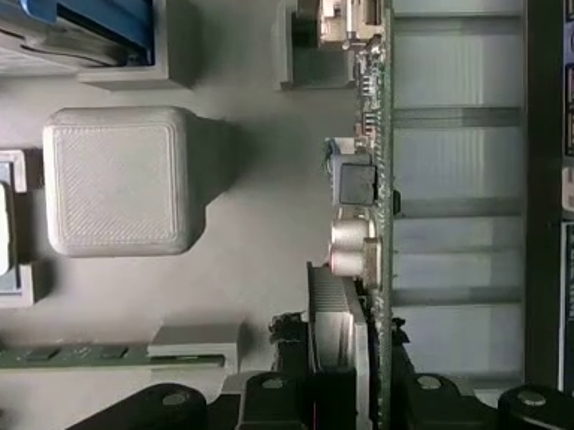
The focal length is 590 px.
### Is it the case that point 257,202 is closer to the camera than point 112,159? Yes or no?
no

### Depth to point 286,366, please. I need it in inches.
approximately 4.8 in

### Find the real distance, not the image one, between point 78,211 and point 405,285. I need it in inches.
approximately 7.1 in

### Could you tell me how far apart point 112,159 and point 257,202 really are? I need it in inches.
approximately 5.7 in

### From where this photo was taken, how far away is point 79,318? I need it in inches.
approximately 10.3 in

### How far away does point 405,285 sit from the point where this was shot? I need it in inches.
approximately 10.4 in

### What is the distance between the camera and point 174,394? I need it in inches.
approximately 4.2 in

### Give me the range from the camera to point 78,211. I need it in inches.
approximately 4.4 in

